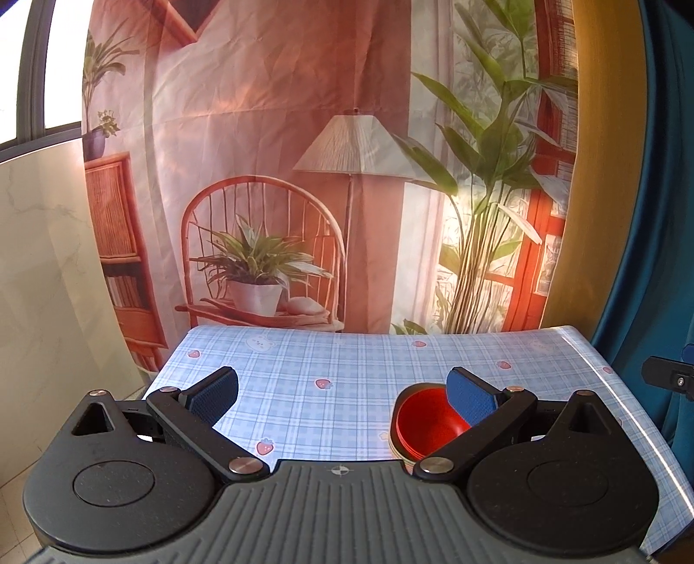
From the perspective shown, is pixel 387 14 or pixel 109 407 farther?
pixel 387 14

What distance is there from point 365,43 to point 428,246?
43.5 cm

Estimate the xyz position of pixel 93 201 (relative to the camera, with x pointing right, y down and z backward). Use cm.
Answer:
(-66.8, -23.9, -66.7)

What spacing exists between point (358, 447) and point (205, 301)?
55.6 centimetres

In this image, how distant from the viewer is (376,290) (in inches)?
28.52

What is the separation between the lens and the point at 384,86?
517 mm

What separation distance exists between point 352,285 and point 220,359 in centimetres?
32.5

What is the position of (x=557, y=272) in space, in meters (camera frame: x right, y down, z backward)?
(0.509, -0.041, -0.640)

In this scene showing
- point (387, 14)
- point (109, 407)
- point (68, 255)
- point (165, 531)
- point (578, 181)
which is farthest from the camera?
point (68, 255)

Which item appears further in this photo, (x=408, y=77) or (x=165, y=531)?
(x=408, y=77)

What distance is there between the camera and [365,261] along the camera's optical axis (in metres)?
0.692

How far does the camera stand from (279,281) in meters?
0.729

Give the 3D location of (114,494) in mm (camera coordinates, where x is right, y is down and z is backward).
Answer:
(-44, 40, -42)

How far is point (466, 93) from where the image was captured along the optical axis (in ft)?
1.652

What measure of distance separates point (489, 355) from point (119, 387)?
4.136 feet

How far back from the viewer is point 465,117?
0.527m

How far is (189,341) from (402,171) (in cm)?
54.8

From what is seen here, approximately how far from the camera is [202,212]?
0.666m

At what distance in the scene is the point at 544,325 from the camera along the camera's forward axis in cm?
70.1

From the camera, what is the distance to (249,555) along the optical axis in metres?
0.036

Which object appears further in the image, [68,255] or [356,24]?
[68,255]

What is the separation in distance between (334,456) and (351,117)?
57.2cm

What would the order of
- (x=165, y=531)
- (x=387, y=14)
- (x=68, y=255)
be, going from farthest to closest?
1. (x=68, y=255)
2. (x=387, y=14)
3. (x=165, y=531)
